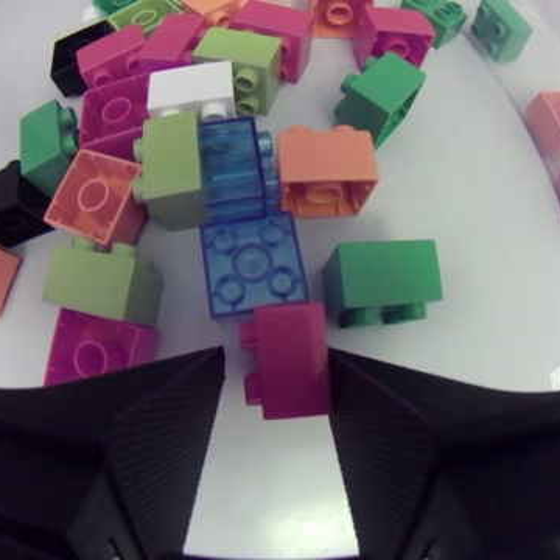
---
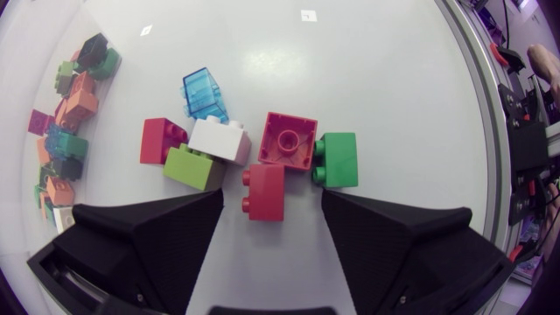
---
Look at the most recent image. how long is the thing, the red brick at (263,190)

~0.031 metres.

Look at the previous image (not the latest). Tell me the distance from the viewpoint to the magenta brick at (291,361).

~0.092 metres.

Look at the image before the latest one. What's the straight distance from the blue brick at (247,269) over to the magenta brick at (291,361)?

~0.033 metres.

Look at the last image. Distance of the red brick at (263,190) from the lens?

~0.106 metres.

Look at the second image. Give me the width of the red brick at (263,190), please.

~0.019 metres.

